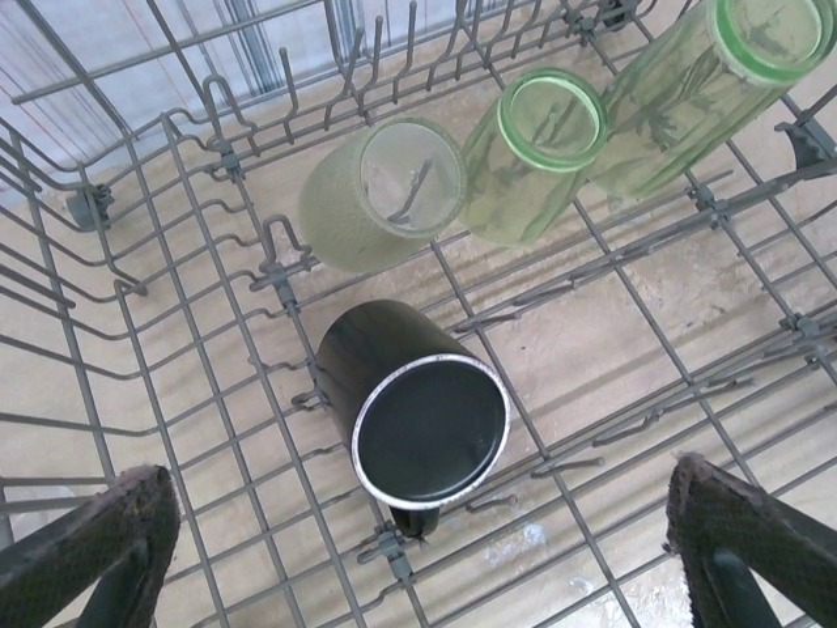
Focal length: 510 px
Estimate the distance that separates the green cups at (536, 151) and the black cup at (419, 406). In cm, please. 14.8 centimetres.
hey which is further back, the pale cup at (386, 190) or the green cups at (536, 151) The green cups.
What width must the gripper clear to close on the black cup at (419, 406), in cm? 7.0 centimetres.
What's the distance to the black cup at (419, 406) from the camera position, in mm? 234 millimetres.
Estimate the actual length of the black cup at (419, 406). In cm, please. 12.2 centimetres.
